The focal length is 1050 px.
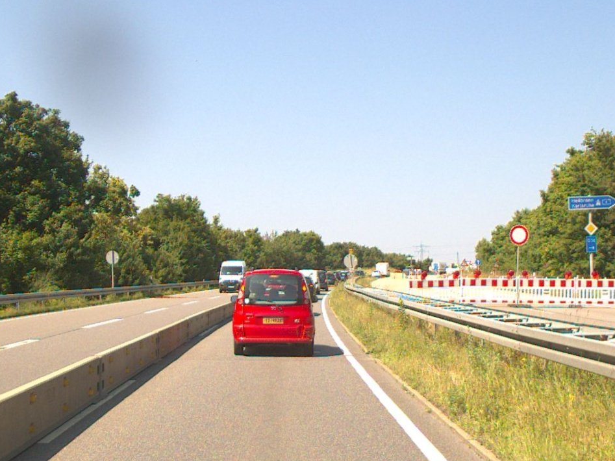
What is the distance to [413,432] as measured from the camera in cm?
1036

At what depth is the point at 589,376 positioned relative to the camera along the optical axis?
11.0 m

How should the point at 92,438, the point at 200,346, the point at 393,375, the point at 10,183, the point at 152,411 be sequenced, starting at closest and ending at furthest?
1. the point at 92,438
2. the point at 152,411
3. the point at 393,375
4. the point at 200,346
5. the point at 10,183

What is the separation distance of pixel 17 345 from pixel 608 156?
201ft

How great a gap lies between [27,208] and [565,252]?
3968 cm

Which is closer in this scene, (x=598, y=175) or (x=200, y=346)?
(x=200, y=346)

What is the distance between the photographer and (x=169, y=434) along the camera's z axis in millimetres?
10305

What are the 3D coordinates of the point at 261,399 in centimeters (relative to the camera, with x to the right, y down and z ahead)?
(-58, 203, 1315)

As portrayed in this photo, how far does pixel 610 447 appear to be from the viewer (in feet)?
26.7

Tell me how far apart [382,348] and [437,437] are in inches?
456

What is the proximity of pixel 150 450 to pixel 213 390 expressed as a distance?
516 centimetres

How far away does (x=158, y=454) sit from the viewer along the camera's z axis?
9.05 metres

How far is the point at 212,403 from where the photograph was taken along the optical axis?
12.7 meters

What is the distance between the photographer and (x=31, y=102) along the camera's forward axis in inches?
2610

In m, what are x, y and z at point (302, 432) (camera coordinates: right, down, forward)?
(-0.05, 1.92, 10.35)

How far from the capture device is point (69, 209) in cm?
6396

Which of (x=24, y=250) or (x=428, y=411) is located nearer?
(x=428, y=411)

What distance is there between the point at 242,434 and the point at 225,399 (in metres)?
3.03

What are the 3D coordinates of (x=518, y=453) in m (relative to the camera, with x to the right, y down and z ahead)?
(1.62, 1.63, 8.01)

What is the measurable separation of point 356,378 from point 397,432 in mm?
5778

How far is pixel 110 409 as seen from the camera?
1200 centimetres

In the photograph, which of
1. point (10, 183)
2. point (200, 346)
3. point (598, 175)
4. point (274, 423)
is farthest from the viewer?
point (598, 175)

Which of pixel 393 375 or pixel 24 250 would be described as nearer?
pixel 393 375
